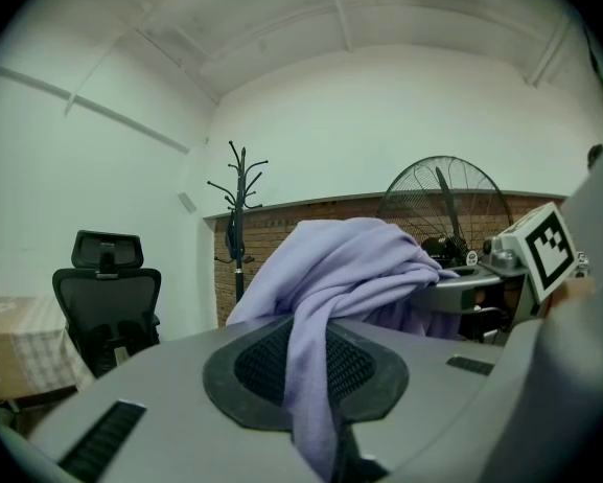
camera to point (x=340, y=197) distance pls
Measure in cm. 96.2cm
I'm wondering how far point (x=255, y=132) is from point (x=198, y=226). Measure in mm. 1026mm
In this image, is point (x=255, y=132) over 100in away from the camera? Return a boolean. False
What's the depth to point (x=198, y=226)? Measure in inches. 52.7in
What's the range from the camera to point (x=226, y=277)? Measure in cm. 140.6cm
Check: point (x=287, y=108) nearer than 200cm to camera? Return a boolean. True
